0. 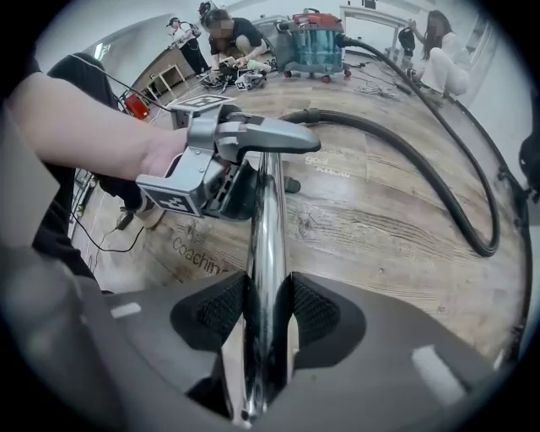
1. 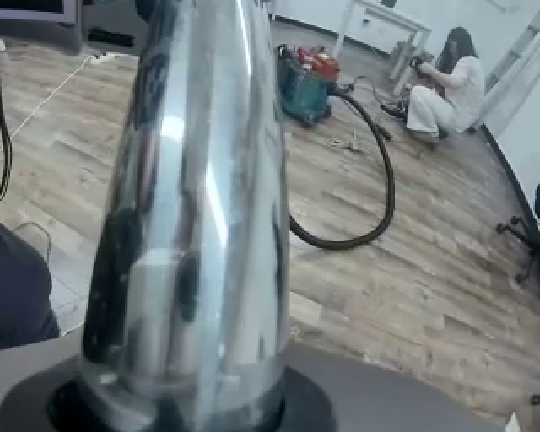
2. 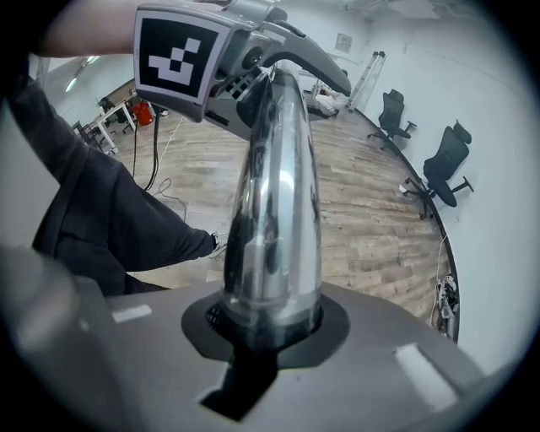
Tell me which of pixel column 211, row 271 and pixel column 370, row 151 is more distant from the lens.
pixel column 370, row 151
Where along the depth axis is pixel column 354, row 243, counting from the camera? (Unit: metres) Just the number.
0.850
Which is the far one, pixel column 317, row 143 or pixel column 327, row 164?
pixel column 317, row 143
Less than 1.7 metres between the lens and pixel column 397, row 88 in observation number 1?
Nope
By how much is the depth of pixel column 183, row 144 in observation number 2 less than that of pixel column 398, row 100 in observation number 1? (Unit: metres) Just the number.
1.014
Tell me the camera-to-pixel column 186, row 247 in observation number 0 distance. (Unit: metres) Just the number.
0.297
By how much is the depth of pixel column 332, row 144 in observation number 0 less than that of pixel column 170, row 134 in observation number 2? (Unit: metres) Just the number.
1.225
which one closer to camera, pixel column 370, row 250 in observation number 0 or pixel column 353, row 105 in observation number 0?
pixel column 370, row 250 in observation number 0
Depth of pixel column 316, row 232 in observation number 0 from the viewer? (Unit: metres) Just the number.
0.240
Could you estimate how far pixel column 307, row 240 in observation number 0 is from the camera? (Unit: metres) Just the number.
0.238
